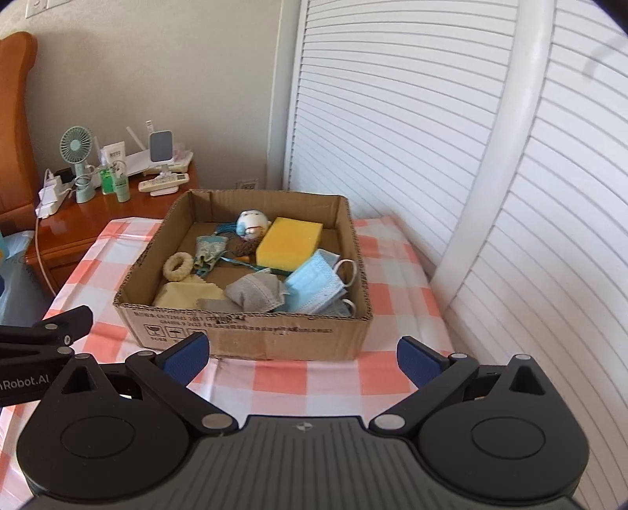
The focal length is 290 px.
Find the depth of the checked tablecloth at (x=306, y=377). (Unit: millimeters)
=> 288 millimeters
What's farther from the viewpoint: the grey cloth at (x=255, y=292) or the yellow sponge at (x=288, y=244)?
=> the yellow sponge
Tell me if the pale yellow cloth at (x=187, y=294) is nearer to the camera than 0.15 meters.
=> no
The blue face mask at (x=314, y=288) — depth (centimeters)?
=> 30.2 centimeters
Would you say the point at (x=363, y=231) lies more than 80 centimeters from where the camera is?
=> no
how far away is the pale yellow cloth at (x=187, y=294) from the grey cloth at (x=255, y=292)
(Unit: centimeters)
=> 8.7 centimeters
